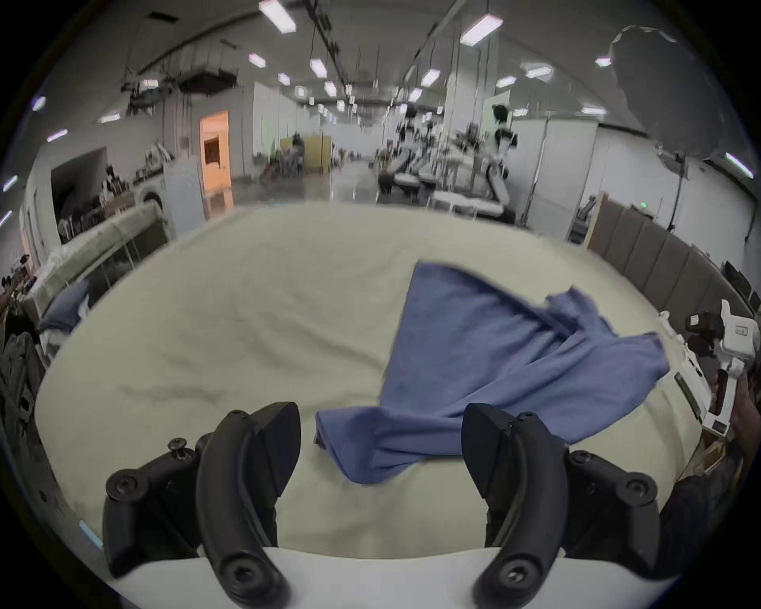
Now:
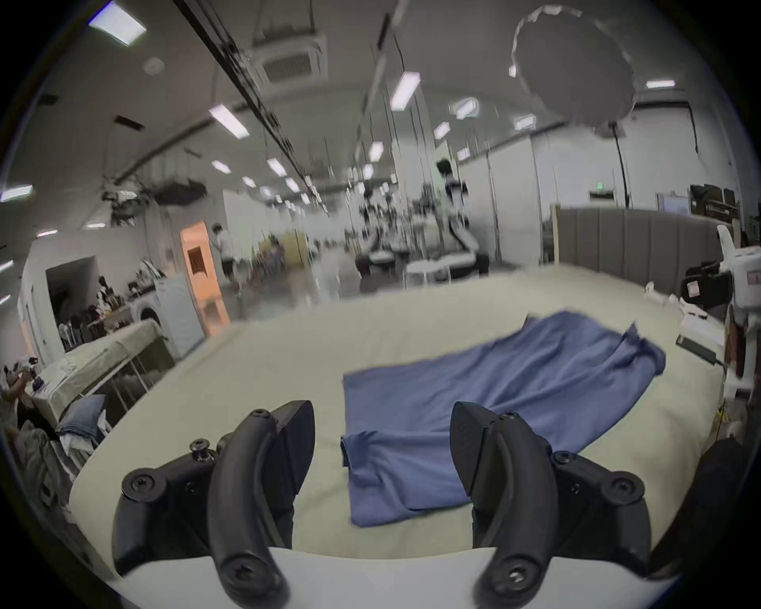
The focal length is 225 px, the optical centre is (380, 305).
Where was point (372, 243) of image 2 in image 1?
[401, 164]
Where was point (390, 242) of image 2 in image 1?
[419, 168]
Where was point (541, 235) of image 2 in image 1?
[573, 218]
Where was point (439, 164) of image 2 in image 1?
[496, 109]
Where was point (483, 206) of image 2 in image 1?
[525, 167]
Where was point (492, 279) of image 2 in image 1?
[519, 232]
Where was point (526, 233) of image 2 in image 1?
[559, 209]
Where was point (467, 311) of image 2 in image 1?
[492, 251]
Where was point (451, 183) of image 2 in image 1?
[503, 131]
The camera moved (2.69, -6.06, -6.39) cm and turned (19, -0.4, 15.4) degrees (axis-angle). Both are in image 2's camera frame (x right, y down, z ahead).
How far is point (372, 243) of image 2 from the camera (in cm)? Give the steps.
In image 1: (401, 164)
Lens distortion: too large to triangulate
Depth ≈ 399.0 cm
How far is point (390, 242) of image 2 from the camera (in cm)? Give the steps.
In image 1: (419, 168)
Lens distortion: too large to triangulate
Depth ≈ 532.1 cm
